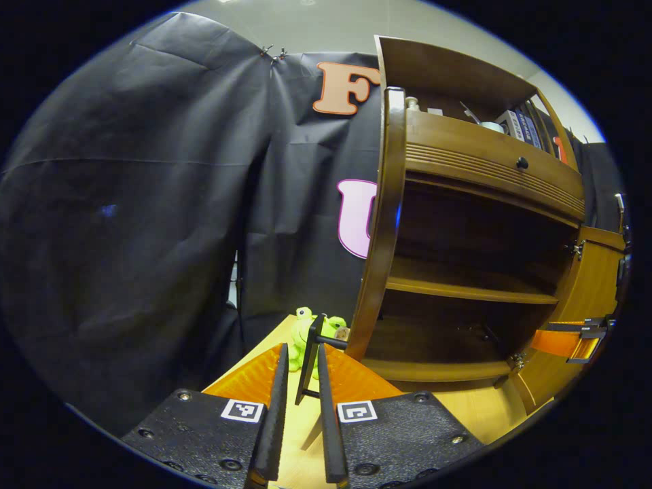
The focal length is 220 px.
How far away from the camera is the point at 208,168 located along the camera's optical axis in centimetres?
47.8

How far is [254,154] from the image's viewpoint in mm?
594

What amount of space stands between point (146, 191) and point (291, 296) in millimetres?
600

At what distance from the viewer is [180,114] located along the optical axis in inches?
13.73

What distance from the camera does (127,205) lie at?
30.1 centimetres

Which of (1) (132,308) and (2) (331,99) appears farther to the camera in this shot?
(2) (331,99)

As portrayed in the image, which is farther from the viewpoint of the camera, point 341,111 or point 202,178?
point 341,111

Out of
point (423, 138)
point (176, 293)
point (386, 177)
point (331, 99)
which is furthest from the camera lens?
point (331, 99)

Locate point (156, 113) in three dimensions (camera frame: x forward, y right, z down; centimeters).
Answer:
(28.7, -37.1, -34.4)

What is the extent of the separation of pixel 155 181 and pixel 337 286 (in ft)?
2.082

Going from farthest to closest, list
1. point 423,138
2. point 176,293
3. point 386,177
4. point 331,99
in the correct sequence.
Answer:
point 331,99
point 176,293
point 423,138
point 386,177

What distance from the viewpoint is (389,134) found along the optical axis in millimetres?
196

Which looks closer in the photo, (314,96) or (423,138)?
(423,138)

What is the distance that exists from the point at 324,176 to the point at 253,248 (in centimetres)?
35.0

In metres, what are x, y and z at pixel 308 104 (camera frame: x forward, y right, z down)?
(0.651, -0.053, -0.593)

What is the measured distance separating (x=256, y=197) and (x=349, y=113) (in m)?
0.471

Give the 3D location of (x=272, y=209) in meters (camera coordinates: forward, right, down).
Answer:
(0.655, -0.165, -0.125)

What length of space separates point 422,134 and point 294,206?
17.96 inches

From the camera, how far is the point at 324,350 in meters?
0.123

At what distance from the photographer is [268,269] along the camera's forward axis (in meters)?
0.681

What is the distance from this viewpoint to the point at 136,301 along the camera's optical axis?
34.0 centimetres

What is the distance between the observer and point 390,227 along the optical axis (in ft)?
0.714

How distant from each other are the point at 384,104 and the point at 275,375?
28.7cm
